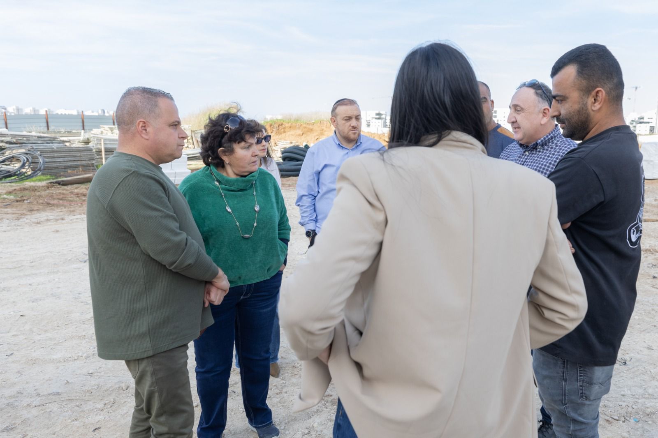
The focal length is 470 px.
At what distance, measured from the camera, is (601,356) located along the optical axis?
7.22ft

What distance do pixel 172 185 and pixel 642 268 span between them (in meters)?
7.46

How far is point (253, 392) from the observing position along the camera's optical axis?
3377mm

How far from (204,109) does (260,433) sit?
29974 millimetres

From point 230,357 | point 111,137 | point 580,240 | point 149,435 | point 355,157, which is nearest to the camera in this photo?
point 355,157

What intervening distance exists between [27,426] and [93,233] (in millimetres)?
2108

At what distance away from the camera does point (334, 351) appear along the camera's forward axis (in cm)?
156

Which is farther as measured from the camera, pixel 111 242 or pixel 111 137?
pixel 111 137

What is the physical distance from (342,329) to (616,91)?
70.6 inches

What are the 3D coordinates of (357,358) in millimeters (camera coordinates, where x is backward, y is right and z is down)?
(-1537, 93, 453)

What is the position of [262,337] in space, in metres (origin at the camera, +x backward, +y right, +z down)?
(-3.30, -0.47, 0.83)

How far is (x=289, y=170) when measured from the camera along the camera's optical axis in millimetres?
16922

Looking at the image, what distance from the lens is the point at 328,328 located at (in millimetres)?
1395

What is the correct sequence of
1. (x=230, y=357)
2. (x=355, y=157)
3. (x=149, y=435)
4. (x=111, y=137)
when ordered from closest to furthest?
1. (x=355, y=157)
2. (x=149, y=435)
3. (x=230, y=357)
4. (x=111, y=137)

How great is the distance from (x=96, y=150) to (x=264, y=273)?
18.3 meters

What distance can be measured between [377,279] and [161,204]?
145 centimetres

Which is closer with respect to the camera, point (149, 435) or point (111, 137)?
point (149, 435)

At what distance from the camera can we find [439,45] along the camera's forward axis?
4.96ft

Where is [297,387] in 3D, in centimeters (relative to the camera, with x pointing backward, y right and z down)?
(-412, -27, 147)

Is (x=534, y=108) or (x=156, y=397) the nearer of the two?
(x=156, y=397)

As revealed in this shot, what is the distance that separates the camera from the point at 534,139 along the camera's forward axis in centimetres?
328

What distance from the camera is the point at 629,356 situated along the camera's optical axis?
4531 mm

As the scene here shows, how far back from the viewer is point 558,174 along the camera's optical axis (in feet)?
7.09
